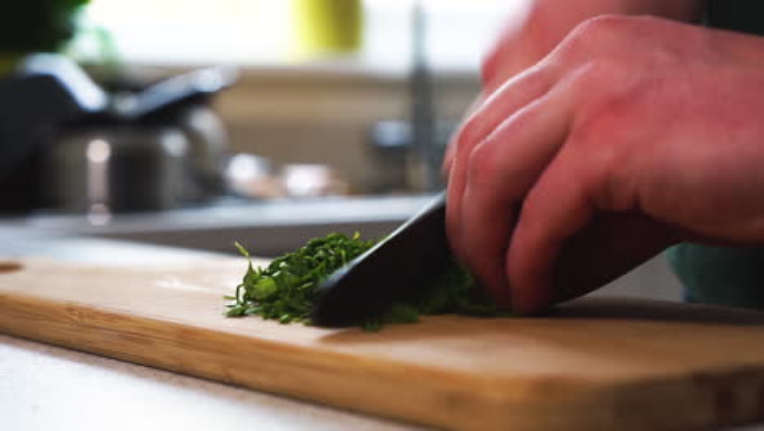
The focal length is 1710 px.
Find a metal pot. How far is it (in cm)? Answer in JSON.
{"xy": [118, 168], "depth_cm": 202.0}
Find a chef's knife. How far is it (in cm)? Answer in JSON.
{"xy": [387, 270], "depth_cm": 82.7}
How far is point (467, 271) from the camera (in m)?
0.88
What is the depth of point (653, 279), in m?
1.74
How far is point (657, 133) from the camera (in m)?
0.77
